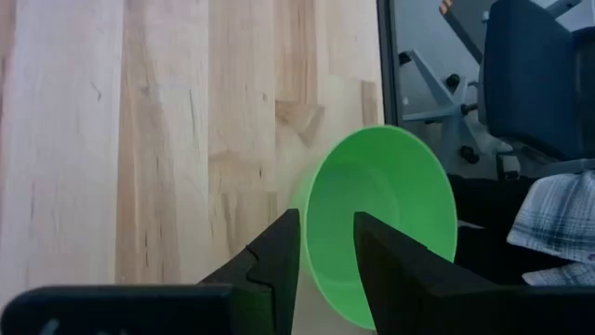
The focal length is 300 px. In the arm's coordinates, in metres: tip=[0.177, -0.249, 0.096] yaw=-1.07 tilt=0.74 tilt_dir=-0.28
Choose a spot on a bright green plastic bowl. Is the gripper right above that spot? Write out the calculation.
Bright green plastic bowl: pixel (378, 177)
Spot straight below the gripper: (225, 220)
Offset right in the image ≈ 0.096 m
Offset up in the image ≈ 0.031 m
Image right, in the arm's axes = (cos(yaw), sin(yaw)) = (cos(-1.07), sin(-1.07)) = (0.480, -0.877)
Image up, in the arm's axes = (-sin(yaw), cos(yaw)) = (0.877, 0.480)
Move = offset right * image right + offset up * image up = 0.096 * (0.480, -0.877) + 0.031 * (0.877, 0.480) = (0.073, -0.069) m
New position = tip + move = (0.177, -0.249) + (0.073, -0.069) = (0.250, -0.318) m
Length of the move = sqrt(0.073^2 + (-0.069)^2) = 0.100 m
Lined up (within 0.02 m)? 0.100 >= 0.02, so no
